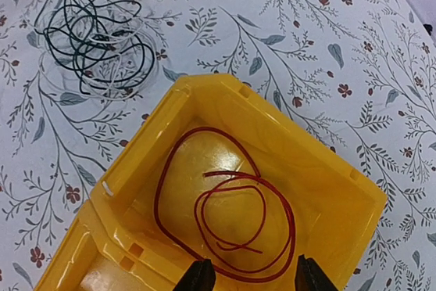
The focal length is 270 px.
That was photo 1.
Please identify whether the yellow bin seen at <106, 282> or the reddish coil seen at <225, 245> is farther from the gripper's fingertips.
the yellow bin
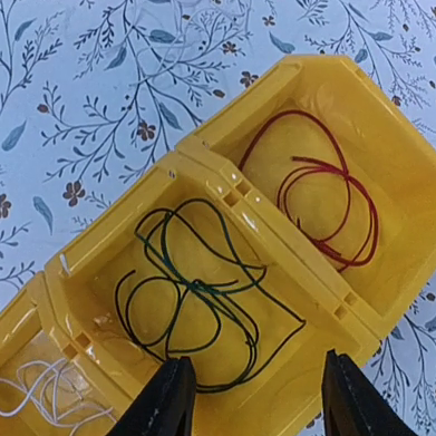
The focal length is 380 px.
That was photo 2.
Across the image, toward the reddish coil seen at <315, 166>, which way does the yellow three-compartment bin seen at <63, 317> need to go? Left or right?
right
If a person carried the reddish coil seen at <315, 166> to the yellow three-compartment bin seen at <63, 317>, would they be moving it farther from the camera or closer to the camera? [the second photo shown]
closer
